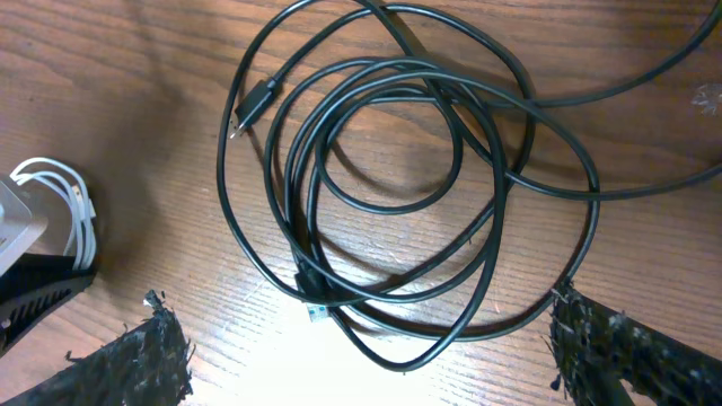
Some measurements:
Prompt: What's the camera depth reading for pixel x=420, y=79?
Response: 20.7 centimeters

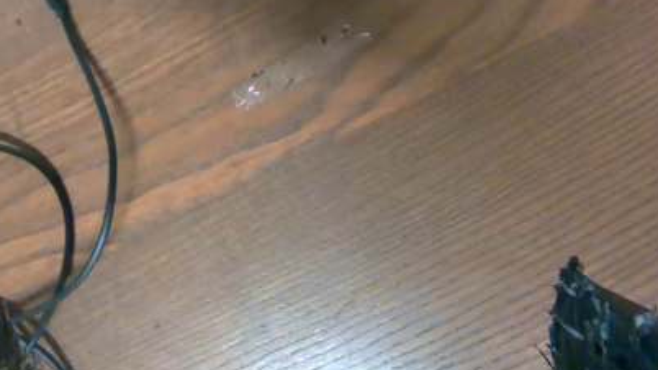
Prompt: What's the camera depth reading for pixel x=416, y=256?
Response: 28.3 centimeters

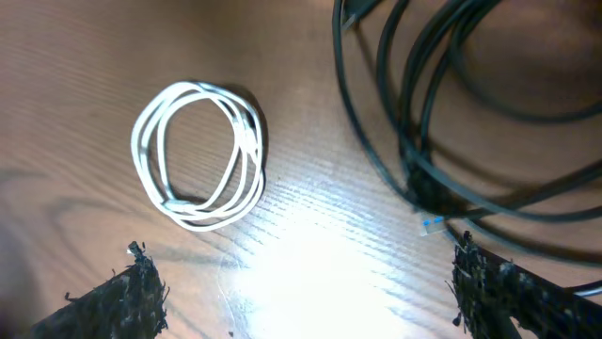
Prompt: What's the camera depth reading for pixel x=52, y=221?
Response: 28.8 centimeters

